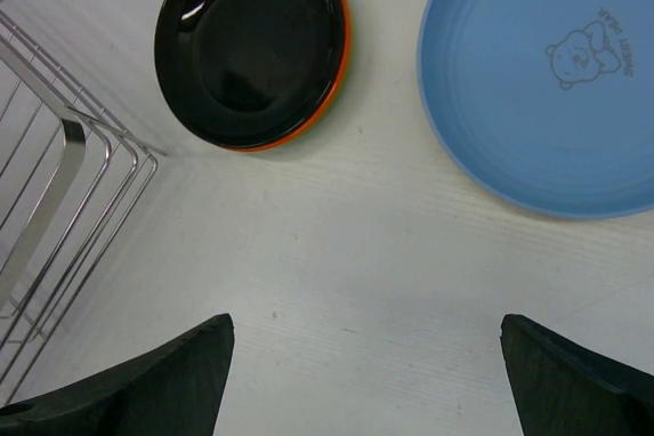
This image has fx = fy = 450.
> What left-right shift would put the TCP in line with the orange plate at pixel (253, 59) in inches? Digits only. Use signs: + is left.
+3.2
> Tell me whether the jaws would still fall short of the orange plate at pixel (253, 59) once pushed 6 in along their axis.
yes
